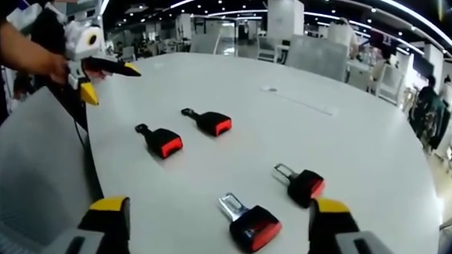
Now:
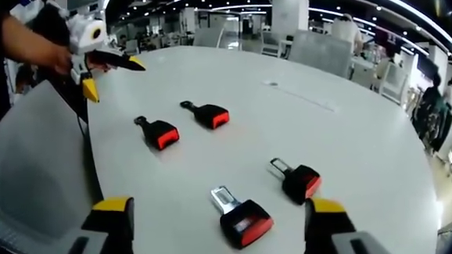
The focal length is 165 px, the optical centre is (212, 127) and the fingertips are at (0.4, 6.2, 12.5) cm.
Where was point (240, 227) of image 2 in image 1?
[250, 233]
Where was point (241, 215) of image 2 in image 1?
[250, 221]
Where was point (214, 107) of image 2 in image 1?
[216, 114]
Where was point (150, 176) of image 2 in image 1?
[154, 184]
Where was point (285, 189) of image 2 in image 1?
[291, 194]
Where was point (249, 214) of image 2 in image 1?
[258, 220]
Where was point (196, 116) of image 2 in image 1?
[198, 124]
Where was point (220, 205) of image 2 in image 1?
[229, 212]
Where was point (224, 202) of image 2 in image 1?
[232, 209]
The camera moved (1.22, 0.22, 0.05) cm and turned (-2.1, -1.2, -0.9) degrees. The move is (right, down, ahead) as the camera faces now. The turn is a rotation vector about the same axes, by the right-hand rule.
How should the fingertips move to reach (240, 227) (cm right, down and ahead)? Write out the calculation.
Same point in image 1: (250, 233)
Lens distortion: too large to triangulate
Depth by eye ≈ 15.1 cm
Right of the camera ≈ 3.0 cm
Down from the camera ≈ 10.7 cm
From the fingertips = (right, down, depth) - fingertips = (3.0, 10.7, 15.1) - (0.4, 6.2, 12.5) = (2.6, 4.5, 2.6) cm
If I closed now, would that point be between the fingertips? no
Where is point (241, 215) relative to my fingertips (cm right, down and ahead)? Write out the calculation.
Same point in image 1: (250, 221)
Lens distortion: too large to triangulate
Depth by eye ≈ 16.3 cm
Right of the camera ≈ 3.2 cm
Down from the camera ≈ 9.8 cm
From the fingertips = (right, down, depth) - fingertips = (3.2, 9.8, 16.3) - (0.4, 6.2, 12.5) = (2.8, 3.6, 3.8) cm
If I closed now, would that point be between the fingertips? no
